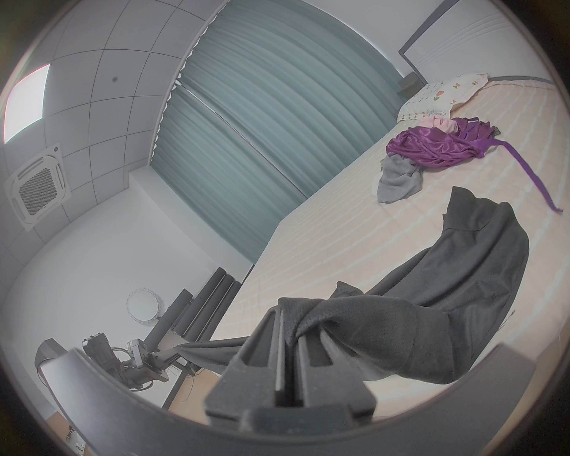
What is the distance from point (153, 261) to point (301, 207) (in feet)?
7.86

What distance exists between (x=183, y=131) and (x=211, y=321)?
273.3 centimetres

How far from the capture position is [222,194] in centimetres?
217.6

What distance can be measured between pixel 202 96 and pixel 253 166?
1.19 meters

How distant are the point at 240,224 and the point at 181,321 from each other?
1.64 meters

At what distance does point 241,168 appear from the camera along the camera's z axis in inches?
73.27

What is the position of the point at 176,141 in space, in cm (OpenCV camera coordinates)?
(-165.0, -133.2, 185.9)

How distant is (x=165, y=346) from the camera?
1.40m

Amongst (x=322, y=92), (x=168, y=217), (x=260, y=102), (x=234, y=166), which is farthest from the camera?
(x=168, y=217)

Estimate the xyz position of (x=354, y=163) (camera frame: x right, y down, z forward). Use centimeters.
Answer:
(56.7, -52.1, 112.4)

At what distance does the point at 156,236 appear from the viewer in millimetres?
2148

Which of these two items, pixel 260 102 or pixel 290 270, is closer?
pixel 290 270

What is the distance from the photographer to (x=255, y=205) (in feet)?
6.94

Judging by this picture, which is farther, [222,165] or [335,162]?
[222,165]

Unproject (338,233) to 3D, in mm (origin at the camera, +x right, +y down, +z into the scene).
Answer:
(205, 21, 564)

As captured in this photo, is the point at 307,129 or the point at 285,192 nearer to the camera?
the point at 307,129

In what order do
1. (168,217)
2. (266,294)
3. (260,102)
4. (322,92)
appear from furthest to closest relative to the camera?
(168,217), (260,102), (322,92), (266,294)

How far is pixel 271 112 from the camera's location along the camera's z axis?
1406 mm

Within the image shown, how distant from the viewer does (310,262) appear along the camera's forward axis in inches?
22.52

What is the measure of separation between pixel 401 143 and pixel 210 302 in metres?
2.57

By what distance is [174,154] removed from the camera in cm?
200.0

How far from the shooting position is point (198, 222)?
2493 mm

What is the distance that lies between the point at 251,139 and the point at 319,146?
0.79 metres
